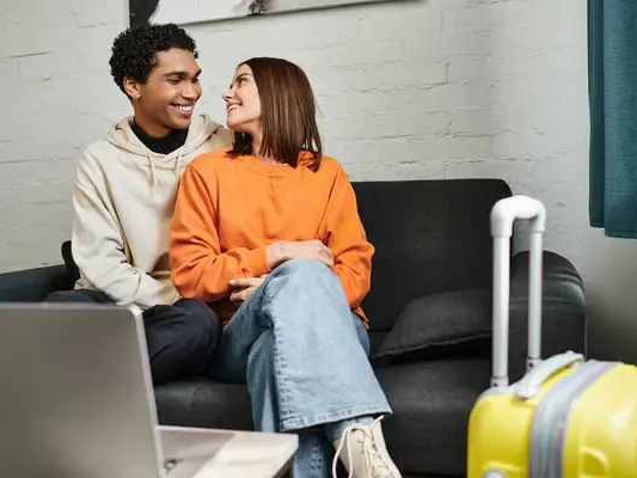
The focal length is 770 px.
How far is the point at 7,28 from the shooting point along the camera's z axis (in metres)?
2.65

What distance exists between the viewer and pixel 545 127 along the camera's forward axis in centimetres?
217

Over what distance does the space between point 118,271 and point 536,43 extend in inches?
51.1

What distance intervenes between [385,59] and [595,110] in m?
0.75

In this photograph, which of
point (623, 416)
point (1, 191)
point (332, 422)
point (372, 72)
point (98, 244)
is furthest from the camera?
point (1, 191)

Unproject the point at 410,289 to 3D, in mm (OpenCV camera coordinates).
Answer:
(236, 130, 1970)

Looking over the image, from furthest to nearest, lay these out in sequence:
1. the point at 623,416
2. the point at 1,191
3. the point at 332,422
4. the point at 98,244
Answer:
the point at 1,191
the point at 98,244
the point at 332,422
the point at 623,416

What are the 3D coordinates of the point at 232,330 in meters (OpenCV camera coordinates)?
(-0.18, 0.19, 1.59)

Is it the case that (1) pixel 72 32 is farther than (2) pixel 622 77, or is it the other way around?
(1) pixel 72 32

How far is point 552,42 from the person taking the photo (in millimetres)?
2145

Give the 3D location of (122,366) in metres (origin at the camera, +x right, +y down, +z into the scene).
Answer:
(-0.17, 0.11, 0.65)

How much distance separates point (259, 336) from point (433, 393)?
350mm

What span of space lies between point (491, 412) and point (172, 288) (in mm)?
1010

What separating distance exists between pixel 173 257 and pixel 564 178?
1.13 metres

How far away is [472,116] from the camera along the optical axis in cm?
222

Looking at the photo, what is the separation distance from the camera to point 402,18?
223 cm

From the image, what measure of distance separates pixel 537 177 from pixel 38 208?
1.67 metres

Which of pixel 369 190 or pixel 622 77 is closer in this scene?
pixel 622 77

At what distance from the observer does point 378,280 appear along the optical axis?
2.00 metres

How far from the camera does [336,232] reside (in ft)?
5.92

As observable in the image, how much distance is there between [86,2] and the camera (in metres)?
2.54

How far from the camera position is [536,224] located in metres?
1.34

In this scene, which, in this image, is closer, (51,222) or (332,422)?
(332,422)
